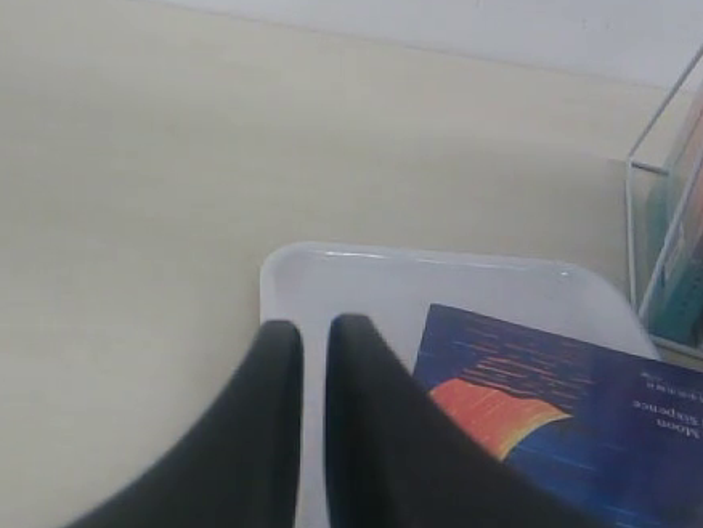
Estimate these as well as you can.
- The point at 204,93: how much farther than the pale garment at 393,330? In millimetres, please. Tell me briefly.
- I can't see the pale garment here.
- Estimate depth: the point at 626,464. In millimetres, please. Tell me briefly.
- Roughly 321mm from the viewpoint.
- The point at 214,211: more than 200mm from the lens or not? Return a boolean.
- True
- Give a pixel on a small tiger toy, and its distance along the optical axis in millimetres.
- I don't see a small tiger toy.
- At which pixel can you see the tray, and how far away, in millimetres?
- 350,275, 417mm
